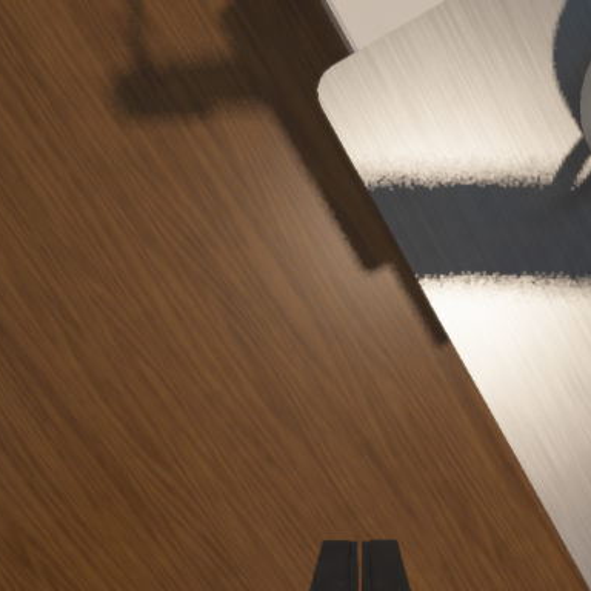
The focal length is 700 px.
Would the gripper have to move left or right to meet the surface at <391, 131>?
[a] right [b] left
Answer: a
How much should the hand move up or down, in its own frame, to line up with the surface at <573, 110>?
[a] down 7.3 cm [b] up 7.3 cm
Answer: b
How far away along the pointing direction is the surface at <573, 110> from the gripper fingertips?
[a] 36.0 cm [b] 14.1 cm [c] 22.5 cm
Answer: c
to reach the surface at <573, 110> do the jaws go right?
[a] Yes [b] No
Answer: a
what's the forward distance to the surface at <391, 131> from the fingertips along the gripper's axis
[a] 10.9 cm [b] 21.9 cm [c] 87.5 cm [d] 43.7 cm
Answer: b
